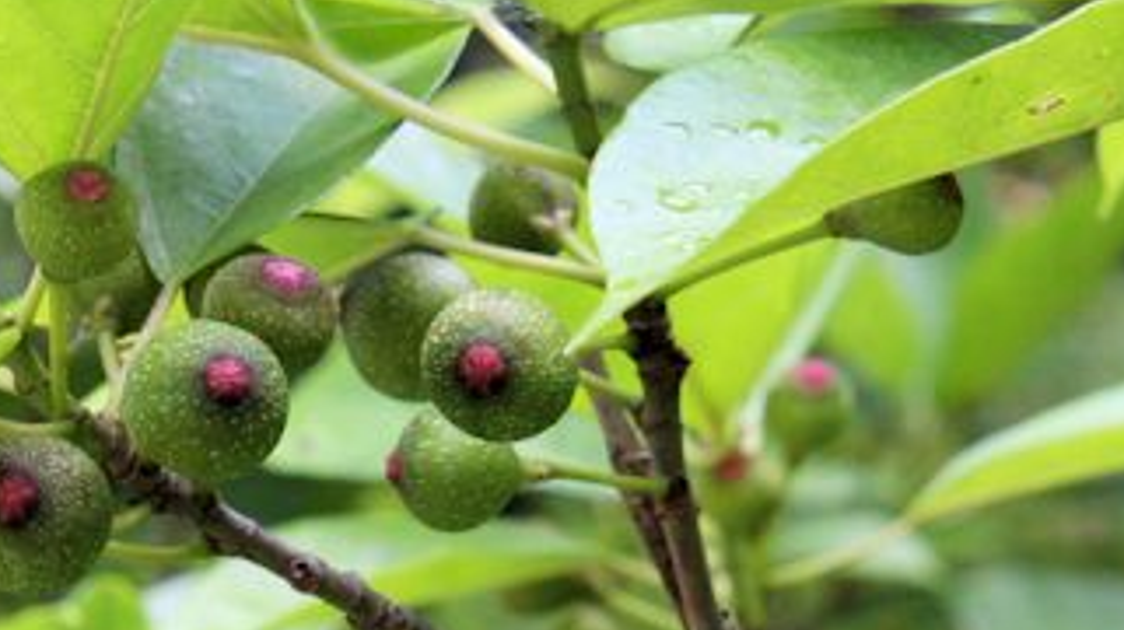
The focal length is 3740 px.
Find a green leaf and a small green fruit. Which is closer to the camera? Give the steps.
Green leaf: at (365, 554), depth ~ 56.6 cm
Small green fruit: at (204, 400), depth ~ 36.0 cm
Depths: 36.0 < 56.6
Answer: small green fruit
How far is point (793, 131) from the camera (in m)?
0.35
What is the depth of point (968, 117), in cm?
33.4
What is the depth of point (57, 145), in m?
0.38
